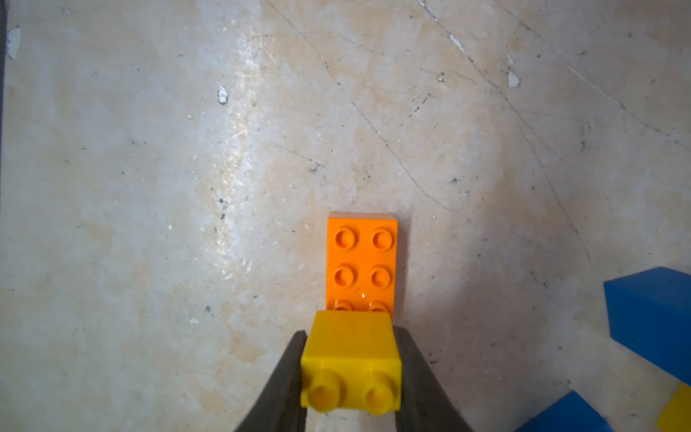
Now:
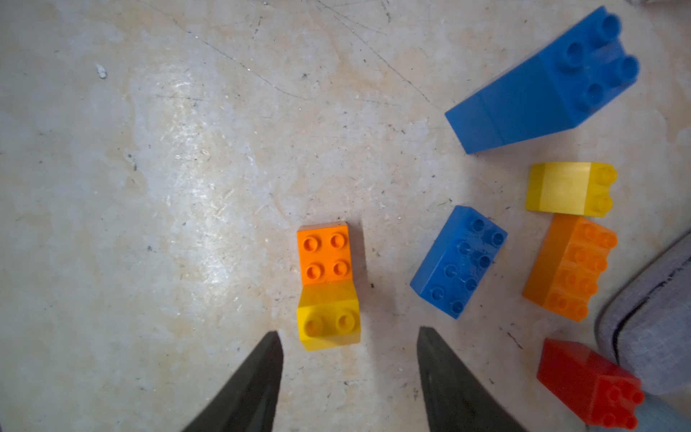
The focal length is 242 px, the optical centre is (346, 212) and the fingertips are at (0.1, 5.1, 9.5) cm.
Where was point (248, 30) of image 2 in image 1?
[408, 105]
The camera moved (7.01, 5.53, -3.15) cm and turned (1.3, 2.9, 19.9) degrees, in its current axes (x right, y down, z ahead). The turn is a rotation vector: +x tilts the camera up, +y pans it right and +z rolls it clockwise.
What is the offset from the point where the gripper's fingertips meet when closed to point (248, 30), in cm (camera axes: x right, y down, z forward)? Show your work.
Match in image 1: (408, 105)
Lens distortion: small
Without the rotation = (408, 105) rotated by (-1.3, -2.9, -19.9) degrees = (357, 100)
Disparity in x = 357 - 248 = 109 px
Pixels from centre = 357 - 346 = 11 px
Depth = (focal length * move right - pixels from centre * move ahead) / disparity = (242 * 7.01 - 11 * (-3.15)) / 109 = (1696.42 - (-34.65)) / 109 = 1731.07 / 109 = 15.9 cm
Right of the camera ≈ -6.5 cm
Down from the camera ≈ -11.1 cm
From the fingertips = (right, down, depth) - fingertips = (-6.5, -11.1, 15.9) - (0.1, 5.1, 9.5) = (-6.6, -16.2, 6.4) cm
If I closed now, would that point be between the fingertips? no
